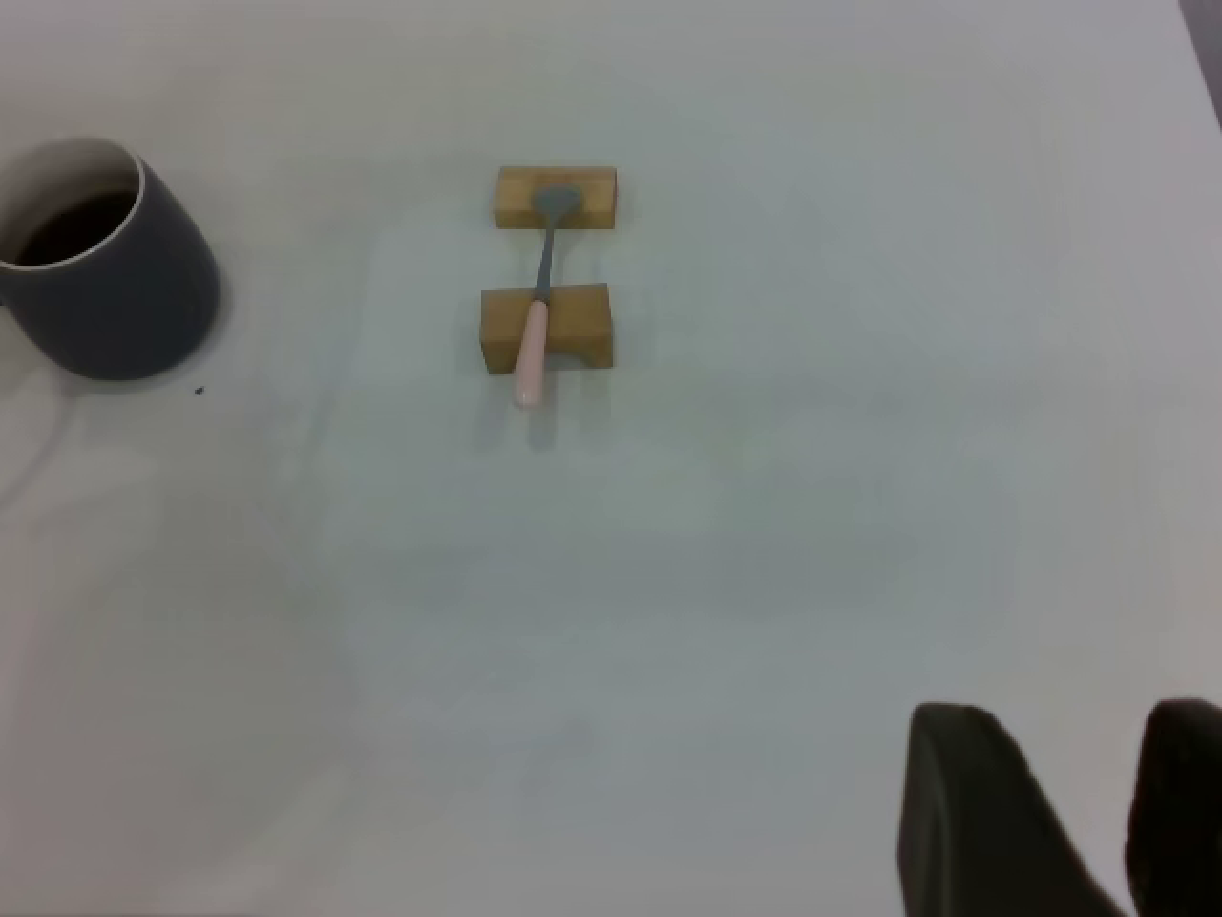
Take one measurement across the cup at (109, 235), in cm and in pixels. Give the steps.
Actual span ≈ 10.9 cm
Endpoints: (109, 142), (109, 379)
Span in the image = 379 - 142 = 237 px
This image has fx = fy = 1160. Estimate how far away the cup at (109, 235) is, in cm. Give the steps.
Depth = focal length · actual span / span in the image = 1160 · 10.9 / 237 = 53.4 cm
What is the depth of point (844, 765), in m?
0.458
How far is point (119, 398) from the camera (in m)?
0.566
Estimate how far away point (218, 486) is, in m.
0.539
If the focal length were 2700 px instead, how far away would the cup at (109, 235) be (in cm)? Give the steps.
Depth = focal length · actual span / span in the image = 2700 · 10.9 / 237 = 124.2 cm
